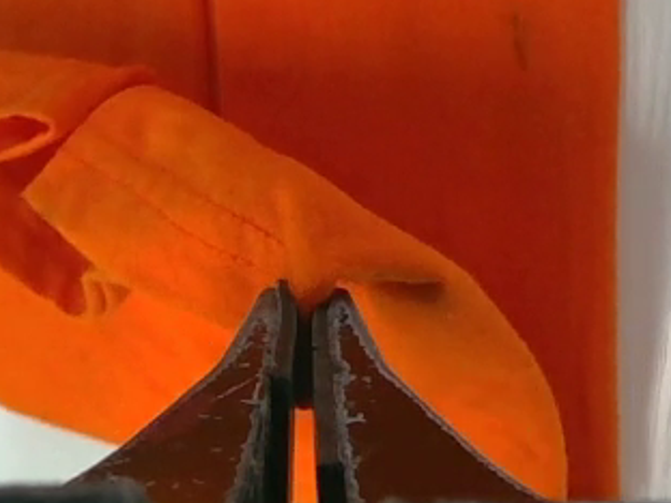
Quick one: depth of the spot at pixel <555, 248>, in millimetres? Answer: approx. 219 mm
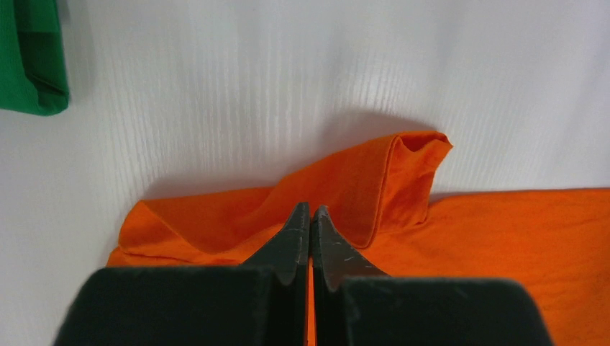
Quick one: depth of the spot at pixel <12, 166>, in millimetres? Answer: approx. 175 mm
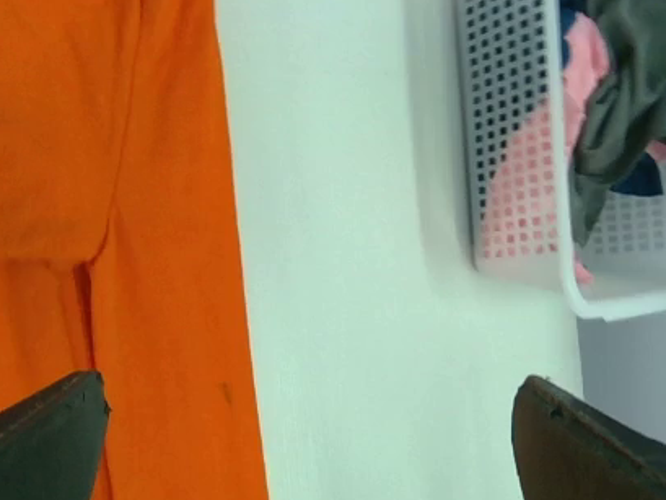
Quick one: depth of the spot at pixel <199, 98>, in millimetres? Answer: approx. 415 mm
